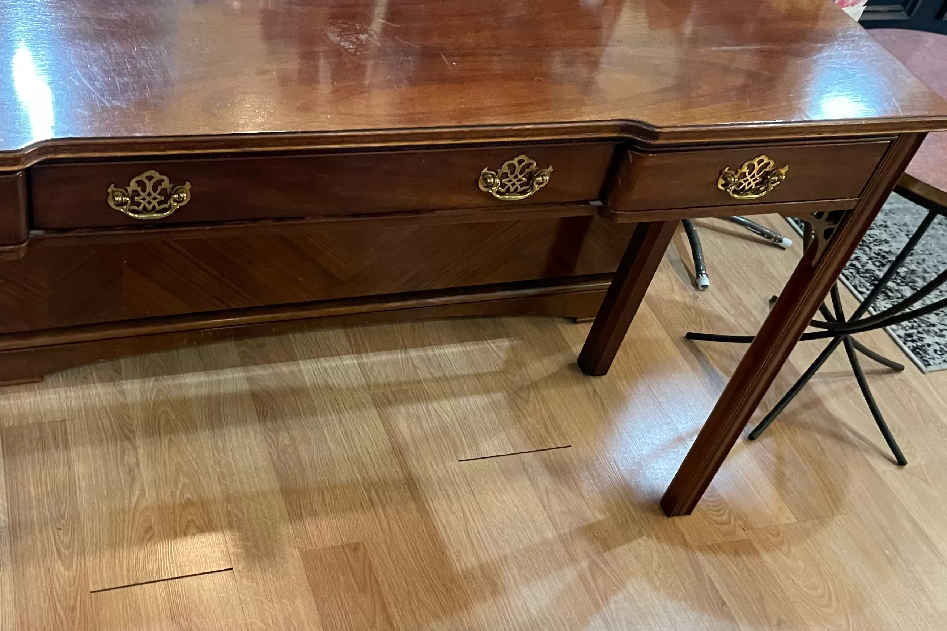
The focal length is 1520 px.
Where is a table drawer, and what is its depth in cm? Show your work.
Position in the image: (317, 183)
Opposite edges: (32, 200), (606, 170)
Span in the image = √((606 − 32)² + (200 − 170)²) = 575 px
Real span ≈ 61.9 cm
Depth = focal length × real span / span in the image = 1520 × 61.9 / 575 = 163.6 cm
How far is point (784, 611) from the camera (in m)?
2.082
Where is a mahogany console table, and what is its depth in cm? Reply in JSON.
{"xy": [213, 154], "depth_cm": 158.2}
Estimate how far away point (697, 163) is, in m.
1.721
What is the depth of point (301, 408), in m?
2.306
